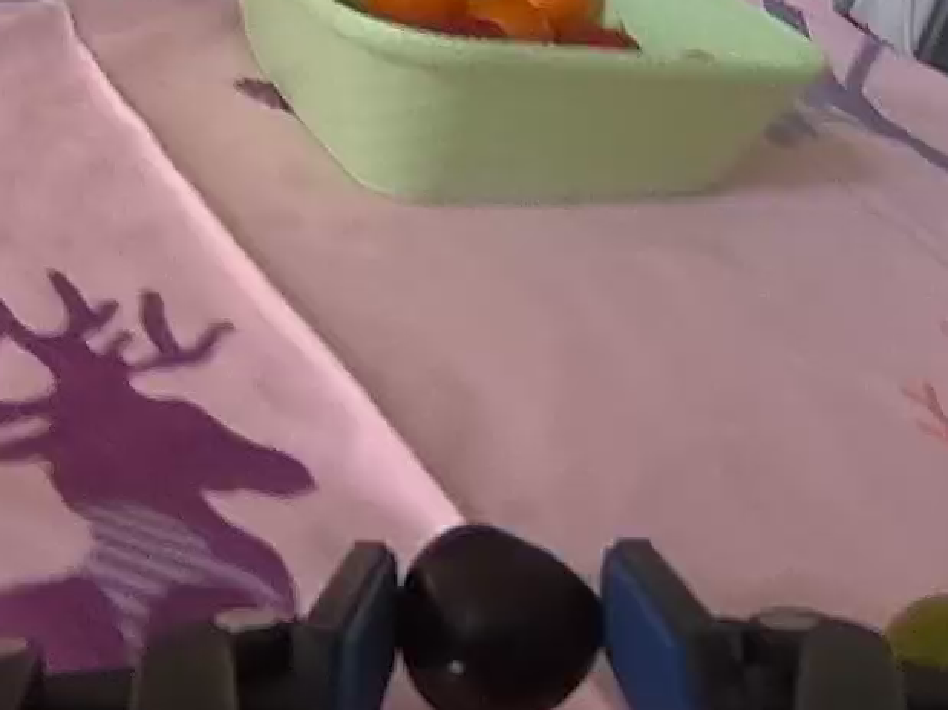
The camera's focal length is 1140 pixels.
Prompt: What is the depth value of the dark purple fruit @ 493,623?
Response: Around 141 mm.

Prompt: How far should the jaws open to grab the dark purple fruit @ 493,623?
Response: Close to 27 mm.

